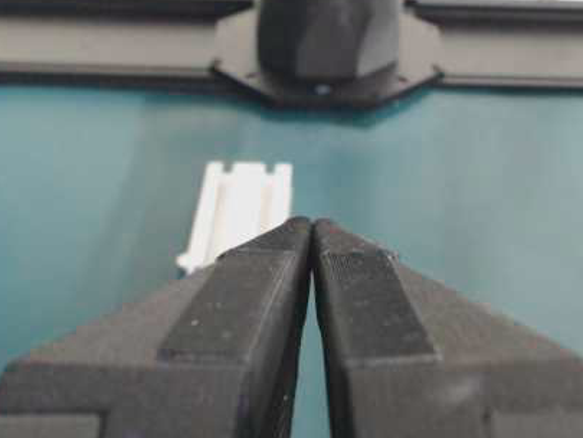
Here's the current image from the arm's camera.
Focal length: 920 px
- Estimate how far from the lens the point at (x=536, y=422) is. (in cm) Round it. Number only.
= 9
- So how far is the point at (x=284, y=153) from the point at (x=336, y=211), in cm? Round it. Number only.
= 10
- Which one's nearer, the point at (x=336, y=211) or the point at (x=442, y=77)?
= point at (x=336, y=211)
- Depth of the point at (x=285, y=13) from the viewer, in cm? Round it. Number only.
= 81
- From this vantage point, how far off is the point at (x=284, y=153), in cm? Round it. Number only.
= 79
